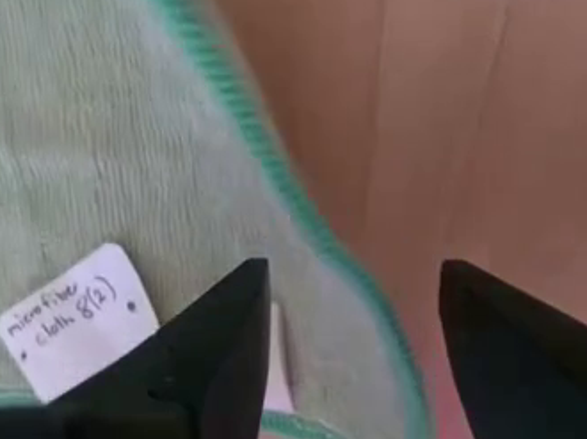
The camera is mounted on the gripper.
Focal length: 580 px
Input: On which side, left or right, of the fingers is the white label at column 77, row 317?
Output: Left
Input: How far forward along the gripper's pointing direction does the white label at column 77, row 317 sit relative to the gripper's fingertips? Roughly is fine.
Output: 2 inches
